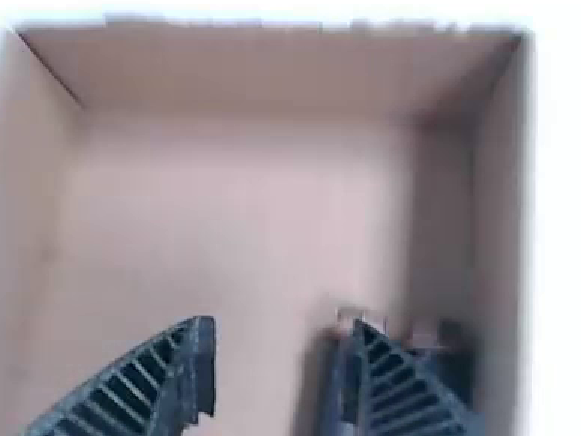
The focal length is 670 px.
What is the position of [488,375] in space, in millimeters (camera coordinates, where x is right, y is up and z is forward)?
(53, -42, 181)

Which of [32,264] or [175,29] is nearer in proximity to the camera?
[175,29]

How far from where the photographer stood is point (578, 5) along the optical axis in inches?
9.34

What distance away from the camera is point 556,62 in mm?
232

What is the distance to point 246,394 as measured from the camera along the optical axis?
206mm

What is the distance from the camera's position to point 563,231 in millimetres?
213

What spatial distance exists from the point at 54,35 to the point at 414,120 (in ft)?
0.383

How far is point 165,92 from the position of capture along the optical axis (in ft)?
0.751

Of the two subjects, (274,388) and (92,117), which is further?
(92,117)

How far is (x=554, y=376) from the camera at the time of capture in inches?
7.86

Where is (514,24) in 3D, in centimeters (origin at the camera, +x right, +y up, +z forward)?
(5.7, 4.9, 17.9)

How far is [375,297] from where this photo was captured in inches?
8.30

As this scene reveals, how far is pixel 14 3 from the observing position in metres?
0.271

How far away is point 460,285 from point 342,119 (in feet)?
0.222

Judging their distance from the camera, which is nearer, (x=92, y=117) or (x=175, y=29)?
(x=175, y=29)

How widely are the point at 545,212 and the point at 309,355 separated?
0.284 feet

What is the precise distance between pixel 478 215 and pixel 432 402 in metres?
0.110

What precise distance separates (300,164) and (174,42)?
5.7 centimetres

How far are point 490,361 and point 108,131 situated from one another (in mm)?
151

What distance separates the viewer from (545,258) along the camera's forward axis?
21.1 centimetres

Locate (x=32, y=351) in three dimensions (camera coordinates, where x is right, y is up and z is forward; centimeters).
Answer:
(-8.6, -4.4, 21.9)
